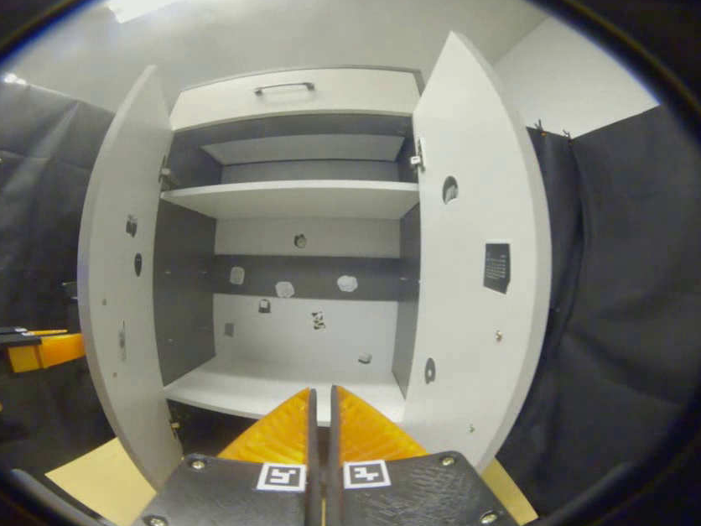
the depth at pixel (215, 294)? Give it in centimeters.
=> 72.3 cm
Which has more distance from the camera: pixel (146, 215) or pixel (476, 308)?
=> Pixel (146, 215)
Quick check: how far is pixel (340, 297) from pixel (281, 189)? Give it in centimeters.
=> 40.7 cm
